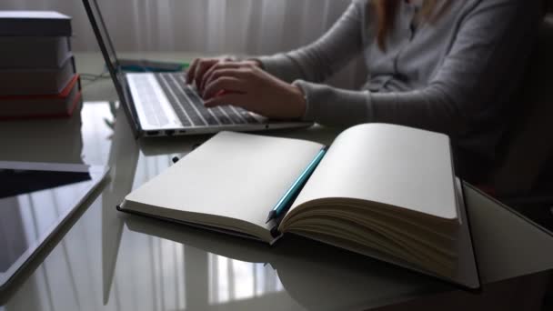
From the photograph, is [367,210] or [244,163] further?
[244,163]

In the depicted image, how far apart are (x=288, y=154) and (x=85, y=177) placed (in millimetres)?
241

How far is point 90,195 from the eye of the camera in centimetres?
45

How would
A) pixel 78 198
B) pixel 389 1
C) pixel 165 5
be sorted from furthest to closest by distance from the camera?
pixel 165 5
pixel 389 1
pixel 78 198

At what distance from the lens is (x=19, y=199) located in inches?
16.4

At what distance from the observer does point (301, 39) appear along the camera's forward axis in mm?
1657

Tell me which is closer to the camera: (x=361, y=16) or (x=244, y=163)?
(x=244, y=163)

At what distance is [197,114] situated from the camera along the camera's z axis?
676 millimetres

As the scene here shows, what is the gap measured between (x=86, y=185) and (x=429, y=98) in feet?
1.84

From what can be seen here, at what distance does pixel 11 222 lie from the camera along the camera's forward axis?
0.37 metres

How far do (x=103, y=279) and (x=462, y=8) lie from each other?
814mm

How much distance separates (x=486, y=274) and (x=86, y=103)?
725 mm

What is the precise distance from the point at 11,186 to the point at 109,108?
342 mm

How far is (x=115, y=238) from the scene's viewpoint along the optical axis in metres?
0.37

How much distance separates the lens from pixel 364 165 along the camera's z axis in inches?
15.5

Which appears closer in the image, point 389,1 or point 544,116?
point 544,116

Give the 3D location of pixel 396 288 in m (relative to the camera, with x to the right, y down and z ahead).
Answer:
(0.10, 0.11, 0.32)

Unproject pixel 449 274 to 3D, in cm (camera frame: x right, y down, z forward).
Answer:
(14, 9, 32)

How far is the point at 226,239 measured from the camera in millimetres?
375

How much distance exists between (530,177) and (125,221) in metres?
0.75

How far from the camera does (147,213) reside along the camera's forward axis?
39 centimetres

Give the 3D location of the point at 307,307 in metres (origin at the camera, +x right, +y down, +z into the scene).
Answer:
(0.02, 0.11, 0.30)

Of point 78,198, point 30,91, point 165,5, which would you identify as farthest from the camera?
point 165,5
